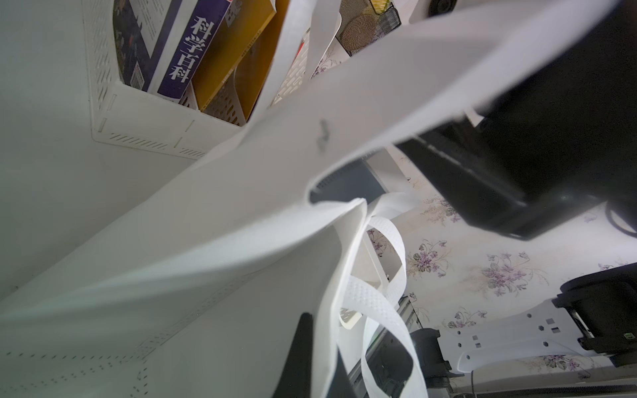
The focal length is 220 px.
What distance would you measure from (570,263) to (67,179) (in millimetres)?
1043

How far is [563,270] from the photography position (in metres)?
0.615

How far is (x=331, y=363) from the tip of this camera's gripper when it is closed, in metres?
0.030

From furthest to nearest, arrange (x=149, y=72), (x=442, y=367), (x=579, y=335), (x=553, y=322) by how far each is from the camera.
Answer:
(x=442, y=367) → (x=553, y=322) → (x=579, y=335) → (x=149, y=72)

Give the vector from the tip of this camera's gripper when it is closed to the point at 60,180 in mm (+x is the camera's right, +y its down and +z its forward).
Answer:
(-255, -65, 128)

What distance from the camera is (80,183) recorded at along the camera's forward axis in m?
0.235

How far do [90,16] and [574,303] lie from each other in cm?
75.6

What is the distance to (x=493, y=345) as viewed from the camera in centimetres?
36.3

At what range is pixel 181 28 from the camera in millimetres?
222

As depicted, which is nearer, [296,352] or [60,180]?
[296,352]

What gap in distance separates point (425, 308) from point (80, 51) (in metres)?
1.006

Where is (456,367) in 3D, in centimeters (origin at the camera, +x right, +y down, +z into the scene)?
(24.6, 27.7, 38.6)

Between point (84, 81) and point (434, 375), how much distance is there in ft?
2.248

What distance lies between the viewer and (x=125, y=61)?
302mm

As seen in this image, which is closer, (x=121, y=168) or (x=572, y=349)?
(x=121, y=168)

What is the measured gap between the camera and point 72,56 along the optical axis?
0.286 meters

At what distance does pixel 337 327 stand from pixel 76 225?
27.9cm

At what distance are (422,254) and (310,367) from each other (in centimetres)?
82.7

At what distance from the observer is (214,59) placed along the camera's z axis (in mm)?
275

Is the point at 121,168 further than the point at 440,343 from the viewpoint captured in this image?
No

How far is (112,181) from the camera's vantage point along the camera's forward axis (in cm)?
25.8

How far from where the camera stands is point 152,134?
28.4 centimetres

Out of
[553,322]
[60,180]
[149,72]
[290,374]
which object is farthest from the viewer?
[553,322]

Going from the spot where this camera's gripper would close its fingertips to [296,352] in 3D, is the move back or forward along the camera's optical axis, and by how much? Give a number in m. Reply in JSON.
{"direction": "back", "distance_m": 0.023}

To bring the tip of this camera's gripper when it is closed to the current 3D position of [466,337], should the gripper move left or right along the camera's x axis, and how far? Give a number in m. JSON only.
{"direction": "right", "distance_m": 0.270}

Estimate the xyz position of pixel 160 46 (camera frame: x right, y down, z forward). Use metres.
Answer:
(-0.167, -0.153, 0.243)

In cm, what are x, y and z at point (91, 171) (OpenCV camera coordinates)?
(-24.7, -2.6, 24.6)
